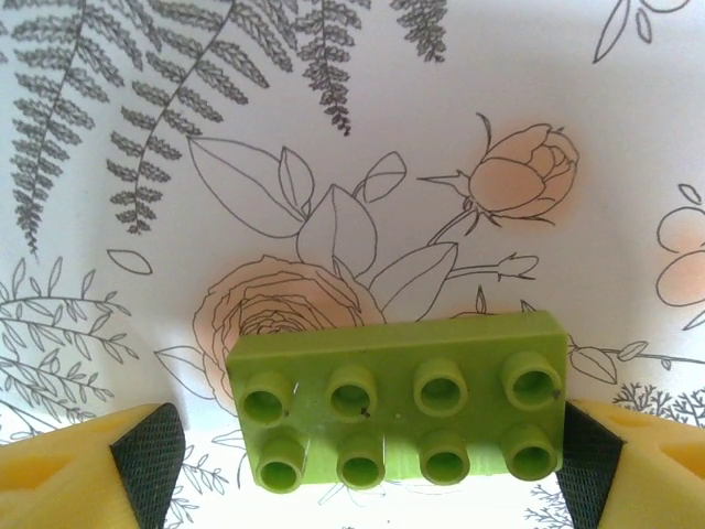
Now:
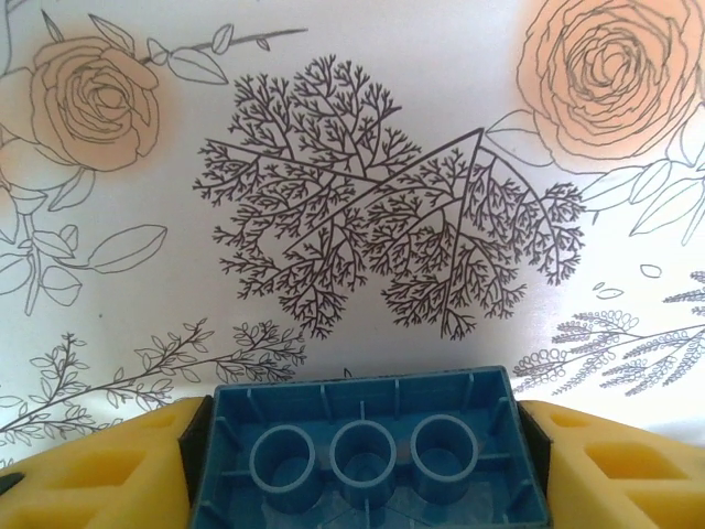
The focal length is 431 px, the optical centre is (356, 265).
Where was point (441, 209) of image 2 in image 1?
out of view
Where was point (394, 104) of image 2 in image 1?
out of view
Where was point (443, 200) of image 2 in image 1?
out of view
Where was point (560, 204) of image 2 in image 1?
out of view
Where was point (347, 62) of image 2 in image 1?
out of view
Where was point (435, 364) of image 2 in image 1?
out of view
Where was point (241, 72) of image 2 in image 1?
[633, 379]
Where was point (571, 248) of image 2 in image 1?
out of view
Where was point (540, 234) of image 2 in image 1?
out of view
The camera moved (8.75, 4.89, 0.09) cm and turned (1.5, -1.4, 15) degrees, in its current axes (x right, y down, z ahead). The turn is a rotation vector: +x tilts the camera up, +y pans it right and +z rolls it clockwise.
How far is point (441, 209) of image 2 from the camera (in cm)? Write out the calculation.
Same point in image 1: out of view, so can't triangulate
Depth ≈ 9.4 cm
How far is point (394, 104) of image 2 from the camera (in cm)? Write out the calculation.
Same point in image 1: out of view, so can't triangulate
Depth ≈ 8.8 cm
